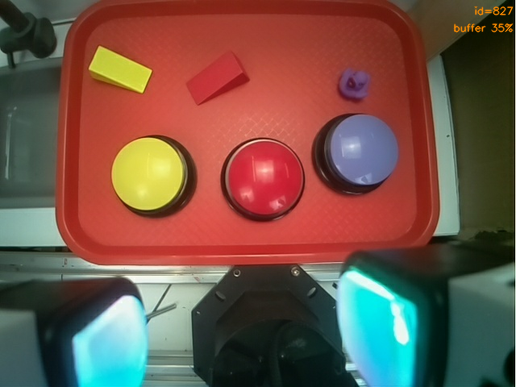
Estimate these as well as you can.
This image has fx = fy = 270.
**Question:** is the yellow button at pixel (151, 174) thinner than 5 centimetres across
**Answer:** no

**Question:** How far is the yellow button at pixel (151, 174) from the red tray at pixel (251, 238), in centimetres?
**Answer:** 12.2

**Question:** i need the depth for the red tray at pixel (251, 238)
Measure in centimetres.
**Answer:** 28.8

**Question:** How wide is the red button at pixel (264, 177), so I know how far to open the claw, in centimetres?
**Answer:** 8.2

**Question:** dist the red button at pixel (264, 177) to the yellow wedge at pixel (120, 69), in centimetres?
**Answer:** 19.4

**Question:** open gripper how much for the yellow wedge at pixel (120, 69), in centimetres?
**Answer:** 3.2

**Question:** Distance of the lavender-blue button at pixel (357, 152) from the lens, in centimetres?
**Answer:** 26.1

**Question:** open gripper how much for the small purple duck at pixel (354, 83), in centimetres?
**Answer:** 3.1

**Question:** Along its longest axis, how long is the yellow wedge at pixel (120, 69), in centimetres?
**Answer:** 6.1

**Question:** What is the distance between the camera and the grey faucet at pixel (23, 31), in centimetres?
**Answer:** 26.8

